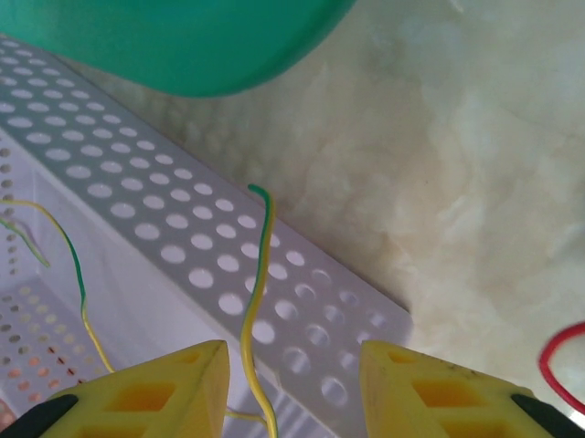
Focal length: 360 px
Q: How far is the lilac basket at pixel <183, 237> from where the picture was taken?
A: 0.141 m
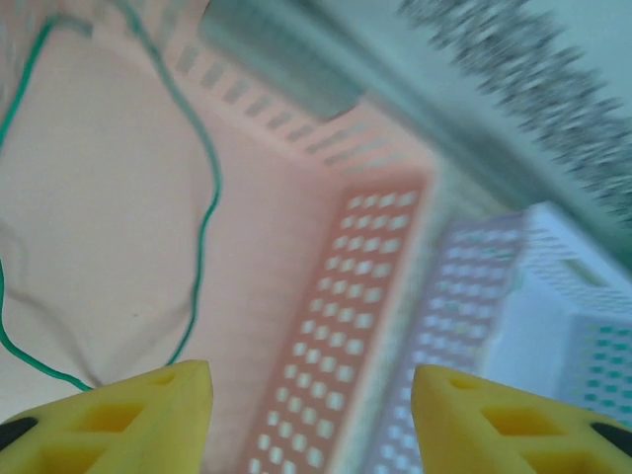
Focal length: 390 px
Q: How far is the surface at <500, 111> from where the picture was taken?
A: 0.330 m
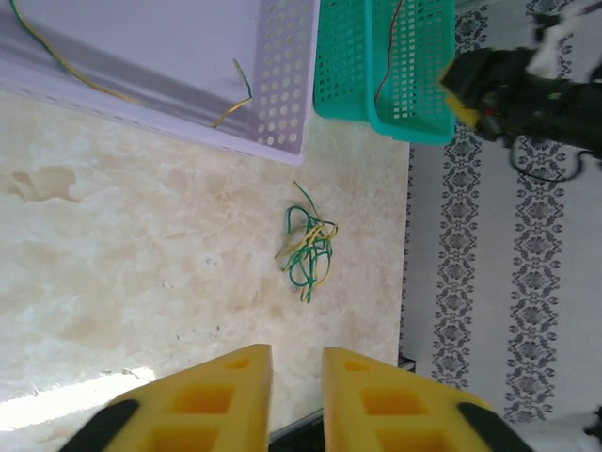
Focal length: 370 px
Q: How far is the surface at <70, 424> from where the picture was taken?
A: 0.287 m
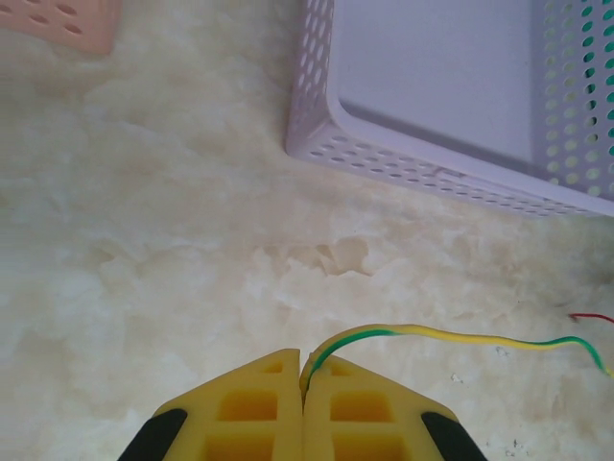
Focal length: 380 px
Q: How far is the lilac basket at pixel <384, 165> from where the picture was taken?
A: 0.236 m
